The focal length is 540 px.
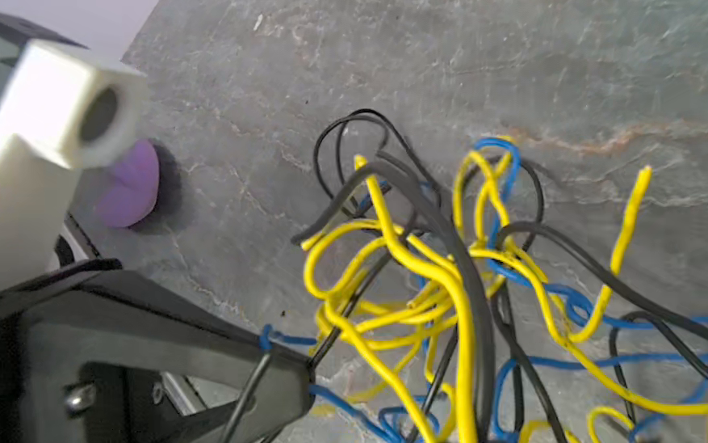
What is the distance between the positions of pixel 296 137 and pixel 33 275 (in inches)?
9.14

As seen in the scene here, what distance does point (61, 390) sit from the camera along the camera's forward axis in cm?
18.1

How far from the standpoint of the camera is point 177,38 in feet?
1.841

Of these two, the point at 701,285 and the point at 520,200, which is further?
the point at 520,200

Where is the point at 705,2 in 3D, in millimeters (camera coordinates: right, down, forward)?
(193, -112, 257)

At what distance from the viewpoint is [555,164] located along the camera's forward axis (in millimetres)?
290

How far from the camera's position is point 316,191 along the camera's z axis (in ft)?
1.293

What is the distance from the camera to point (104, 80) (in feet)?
0.592

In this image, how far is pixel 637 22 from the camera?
27.9 centimetres

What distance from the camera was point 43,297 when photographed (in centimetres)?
19.0

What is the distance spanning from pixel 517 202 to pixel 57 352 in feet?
0.711

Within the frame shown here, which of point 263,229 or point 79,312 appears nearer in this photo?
point 79,312

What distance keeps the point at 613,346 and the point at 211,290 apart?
28.8 cm

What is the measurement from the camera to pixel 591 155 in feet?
0.913

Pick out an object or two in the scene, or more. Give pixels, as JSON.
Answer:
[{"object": "yellow strand", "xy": [464, 364]}]

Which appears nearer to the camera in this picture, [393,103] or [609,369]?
[609,369]

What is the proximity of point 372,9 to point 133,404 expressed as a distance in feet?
0.995

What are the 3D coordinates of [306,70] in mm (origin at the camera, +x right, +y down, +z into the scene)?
(-33, -112, 435)
